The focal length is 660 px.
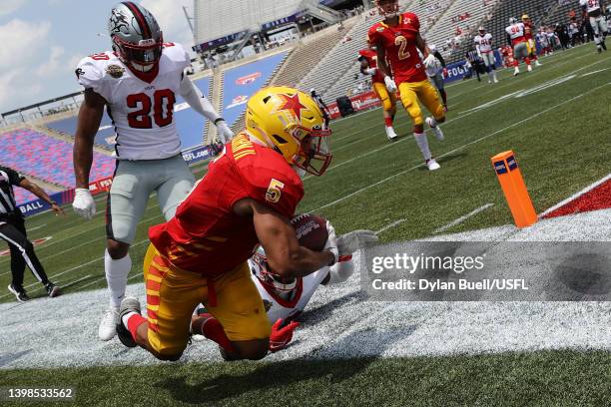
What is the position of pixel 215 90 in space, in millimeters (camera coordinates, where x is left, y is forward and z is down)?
(6158, 45281, -7723)

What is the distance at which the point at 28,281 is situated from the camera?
1101 centimetres

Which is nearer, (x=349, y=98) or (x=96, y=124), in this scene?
(x=96, y=124)

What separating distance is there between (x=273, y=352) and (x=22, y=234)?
573cm

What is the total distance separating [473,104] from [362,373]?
1272cm

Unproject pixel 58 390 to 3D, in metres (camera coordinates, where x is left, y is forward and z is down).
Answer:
(1.56, 4.20, 1.18)

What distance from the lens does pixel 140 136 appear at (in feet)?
15.4

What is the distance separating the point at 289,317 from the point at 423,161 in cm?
573

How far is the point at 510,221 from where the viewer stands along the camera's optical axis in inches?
196

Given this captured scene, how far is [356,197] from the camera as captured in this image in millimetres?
8617

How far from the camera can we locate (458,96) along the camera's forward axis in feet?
61.5

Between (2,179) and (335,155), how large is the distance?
26.4ft

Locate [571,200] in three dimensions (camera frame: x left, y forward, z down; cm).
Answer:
(-200, 500, -3)

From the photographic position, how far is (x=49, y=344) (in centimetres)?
559

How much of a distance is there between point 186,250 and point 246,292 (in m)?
0.44

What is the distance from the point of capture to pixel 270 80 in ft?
142

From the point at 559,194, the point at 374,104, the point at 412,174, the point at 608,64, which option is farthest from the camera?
the point at 374,104

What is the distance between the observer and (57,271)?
10.9 m

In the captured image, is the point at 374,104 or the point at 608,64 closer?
the point at 608,64

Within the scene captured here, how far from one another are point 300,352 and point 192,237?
98cm

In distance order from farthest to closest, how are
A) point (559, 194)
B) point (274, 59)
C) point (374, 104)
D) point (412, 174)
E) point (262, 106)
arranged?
1. point (274, 59)
2. point (374, 104)
3. point (412, 174)
4. point (559, 194)
5. point (262, 106)

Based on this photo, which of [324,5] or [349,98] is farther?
[324,5]

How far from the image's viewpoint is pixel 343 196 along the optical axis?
914 cm
